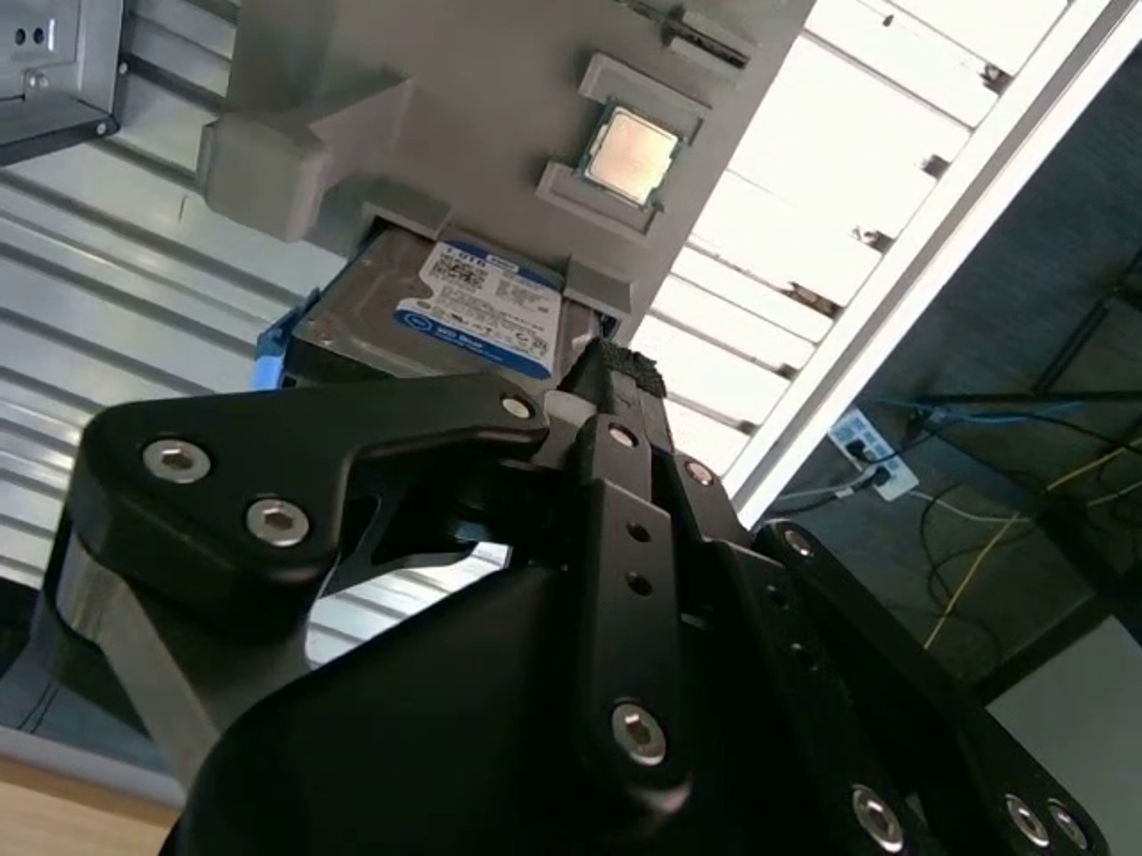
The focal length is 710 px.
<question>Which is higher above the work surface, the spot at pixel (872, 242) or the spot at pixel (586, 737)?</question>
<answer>the spot at pixel (586, 737)</answer>
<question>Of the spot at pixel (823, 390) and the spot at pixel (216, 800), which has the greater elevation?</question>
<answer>the spot at pixel (216, 800)</answer>
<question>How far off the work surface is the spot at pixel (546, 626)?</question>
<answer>11.2 inches</answer>
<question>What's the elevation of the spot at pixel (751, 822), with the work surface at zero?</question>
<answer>12.0 inches</answer>
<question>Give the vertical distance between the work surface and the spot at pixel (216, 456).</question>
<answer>11.1 inches</answer>
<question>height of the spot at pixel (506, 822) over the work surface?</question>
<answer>12.3 inches</answer>
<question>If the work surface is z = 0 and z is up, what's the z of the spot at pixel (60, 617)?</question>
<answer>11.4 inches</answer>
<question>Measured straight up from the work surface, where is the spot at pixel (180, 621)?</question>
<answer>11.7 inches</answer>
